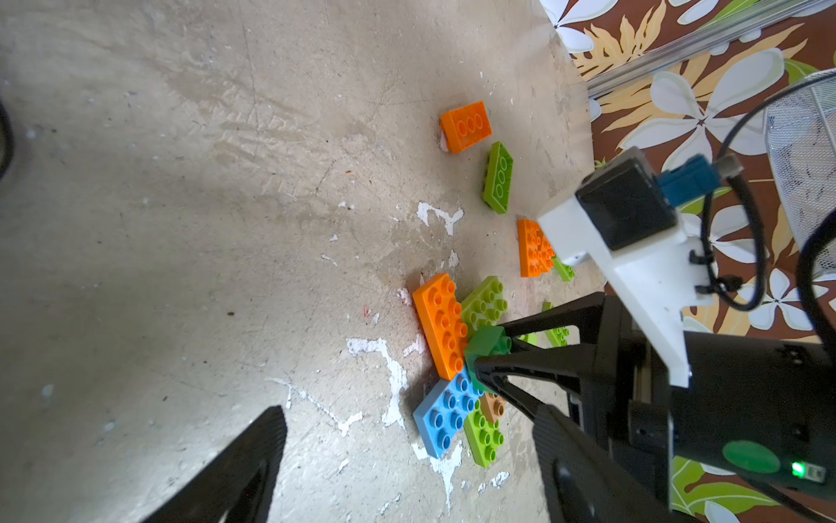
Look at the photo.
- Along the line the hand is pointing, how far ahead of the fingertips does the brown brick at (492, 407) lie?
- 3.9 in.
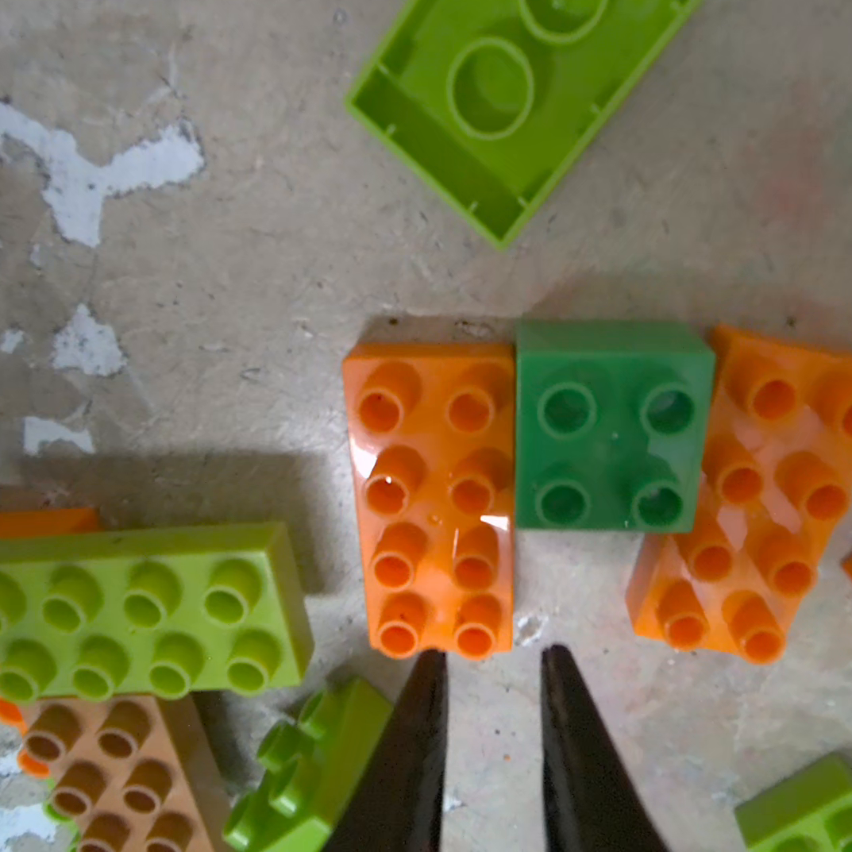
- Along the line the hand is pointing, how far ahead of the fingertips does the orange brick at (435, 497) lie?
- 0.8 in.
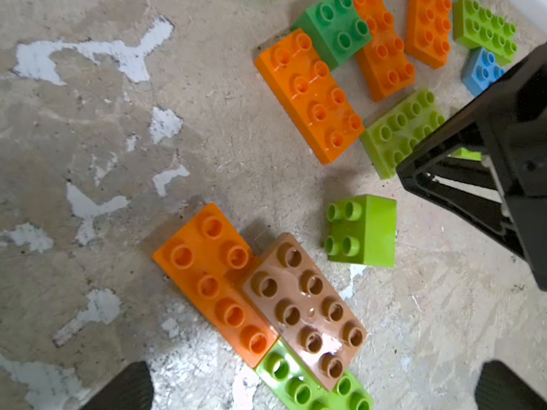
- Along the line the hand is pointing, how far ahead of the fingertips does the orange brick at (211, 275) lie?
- 2.1 in.
